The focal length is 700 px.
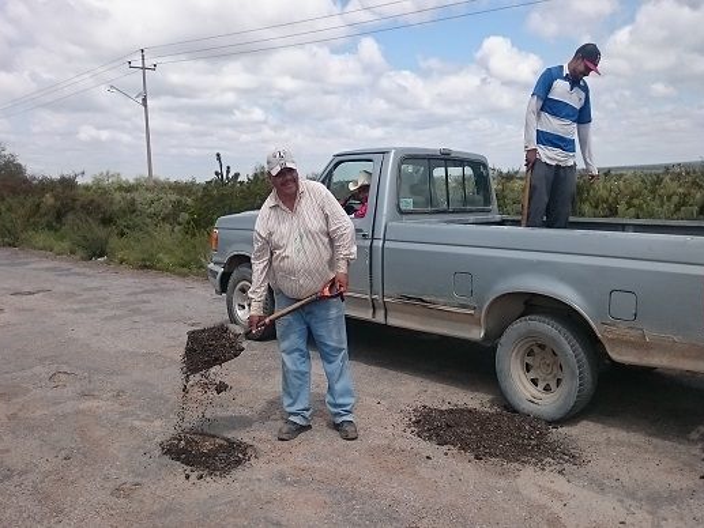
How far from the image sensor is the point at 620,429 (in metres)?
4.73

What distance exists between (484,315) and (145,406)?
104 inches

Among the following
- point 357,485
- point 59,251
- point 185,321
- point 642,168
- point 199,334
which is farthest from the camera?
point 59,251

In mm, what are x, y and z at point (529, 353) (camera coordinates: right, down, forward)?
(1243, 626, 4918)

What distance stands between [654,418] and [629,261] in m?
1.37

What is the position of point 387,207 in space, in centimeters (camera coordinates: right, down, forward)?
(30, -47, 584)

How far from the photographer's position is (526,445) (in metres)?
4.37

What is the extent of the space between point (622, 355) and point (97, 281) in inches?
394

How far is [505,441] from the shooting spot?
4.42 metres

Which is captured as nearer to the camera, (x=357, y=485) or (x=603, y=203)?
(x=357, y=485)

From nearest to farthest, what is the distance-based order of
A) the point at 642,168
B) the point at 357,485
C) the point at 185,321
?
the point at 357,485 < the point at 185,321 < the point at 642,168

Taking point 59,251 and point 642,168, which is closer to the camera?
point 642,168

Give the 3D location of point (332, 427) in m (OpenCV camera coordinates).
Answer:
(-0.13, 1.13, 4.82)

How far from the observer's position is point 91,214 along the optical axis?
1871 cm

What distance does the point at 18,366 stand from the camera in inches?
257

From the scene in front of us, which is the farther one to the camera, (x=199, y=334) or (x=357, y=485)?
(x=199, y=334)

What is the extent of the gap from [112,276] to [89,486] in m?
9.34

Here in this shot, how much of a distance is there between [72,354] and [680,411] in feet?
17.9

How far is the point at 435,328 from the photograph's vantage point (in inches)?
214

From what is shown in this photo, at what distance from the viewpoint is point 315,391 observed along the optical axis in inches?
222

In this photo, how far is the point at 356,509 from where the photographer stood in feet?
12.0

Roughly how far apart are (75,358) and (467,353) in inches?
149

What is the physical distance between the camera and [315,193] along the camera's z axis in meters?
4.51
